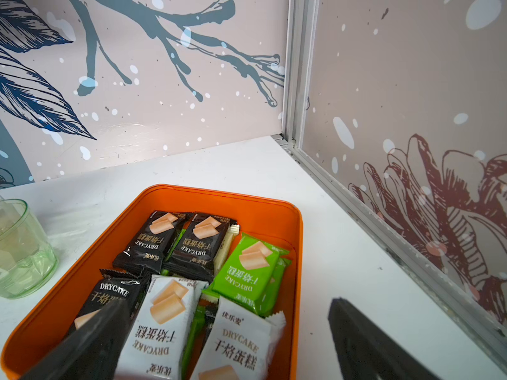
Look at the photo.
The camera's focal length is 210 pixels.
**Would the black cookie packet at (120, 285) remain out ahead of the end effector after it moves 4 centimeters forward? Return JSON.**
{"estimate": true}

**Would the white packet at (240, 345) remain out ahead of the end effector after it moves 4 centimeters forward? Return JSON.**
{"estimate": false}

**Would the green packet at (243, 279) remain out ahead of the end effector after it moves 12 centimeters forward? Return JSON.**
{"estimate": false}

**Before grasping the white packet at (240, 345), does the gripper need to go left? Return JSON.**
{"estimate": false}

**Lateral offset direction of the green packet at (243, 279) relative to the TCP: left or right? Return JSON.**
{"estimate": "right"}

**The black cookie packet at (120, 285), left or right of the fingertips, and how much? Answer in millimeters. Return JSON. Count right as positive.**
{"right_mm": -96}

